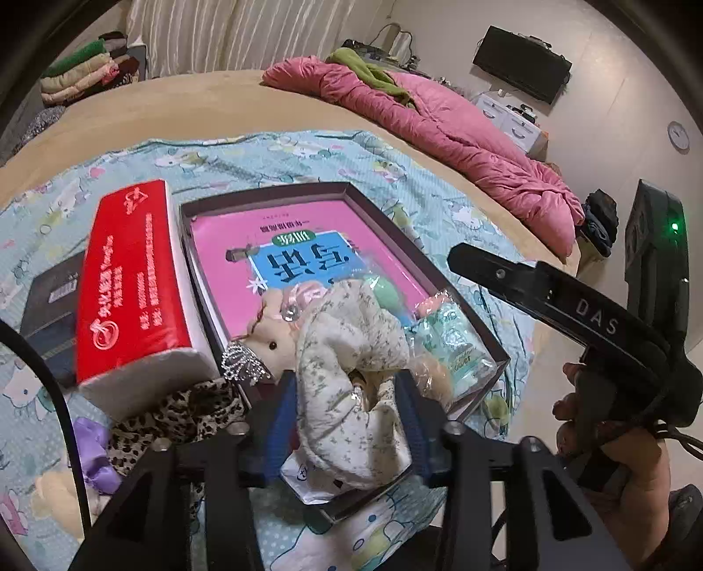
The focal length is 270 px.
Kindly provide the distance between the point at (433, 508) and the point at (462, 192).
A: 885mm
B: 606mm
B
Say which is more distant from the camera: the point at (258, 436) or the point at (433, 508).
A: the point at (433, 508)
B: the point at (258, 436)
A
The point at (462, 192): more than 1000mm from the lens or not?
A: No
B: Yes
A
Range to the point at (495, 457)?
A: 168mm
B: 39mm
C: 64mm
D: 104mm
C
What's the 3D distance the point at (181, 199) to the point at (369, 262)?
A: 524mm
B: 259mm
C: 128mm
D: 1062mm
B
